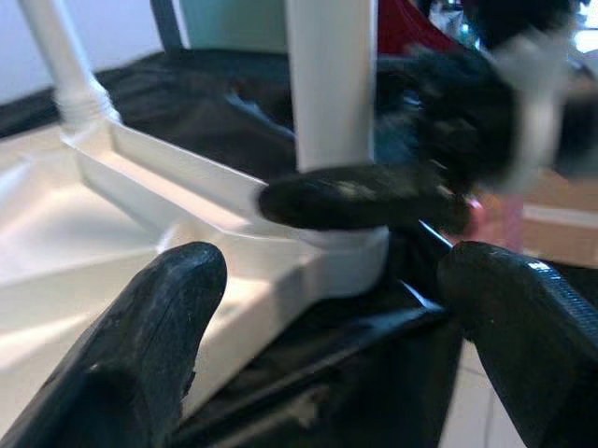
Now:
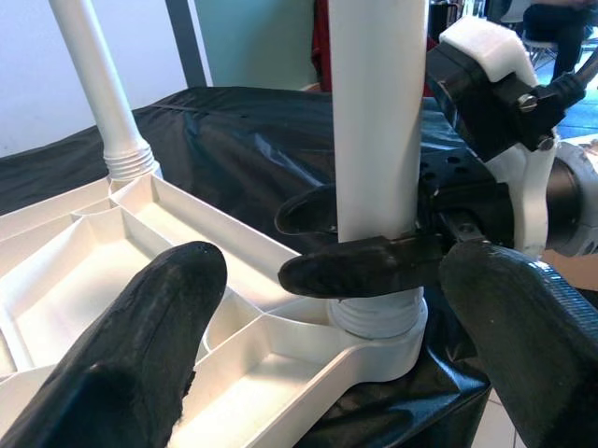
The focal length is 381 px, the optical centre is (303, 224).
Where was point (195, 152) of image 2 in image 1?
[164, 105]
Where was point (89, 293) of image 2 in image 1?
[34, 232]
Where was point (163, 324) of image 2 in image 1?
on the gripper
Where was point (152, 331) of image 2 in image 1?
on the gripper
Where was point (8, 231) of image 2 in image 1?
out of view
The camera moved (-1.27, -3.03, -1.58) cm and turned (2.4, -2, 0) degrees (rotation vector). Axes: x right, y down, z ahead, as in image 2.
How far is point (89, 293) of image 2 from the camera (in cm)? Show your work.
Match in image 1: (34, 232)
Lens distortion: small
With the camera's turn undone = (34, 232) rotated by (-2.4, 2, 0) degrees = (53, 248)
Parallax in y = 248 - 293 = -45 px
Pixels from centre = 248 - 224 = 24 px
Depth = (focal length · move down - pixels from centre · move ahead) / parallax = (381 · (-3.03) - 24 · (-1.58)) / (-45) = (-1154.43 - (-37.92)) / (-45) = -1116.51 / (-45) = 24.8 cm
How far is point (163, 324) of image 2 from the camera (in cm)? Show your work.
Match in image 1: it moves with the camera, so can't triangulate
Estimated depth ≈ 6.7 cm
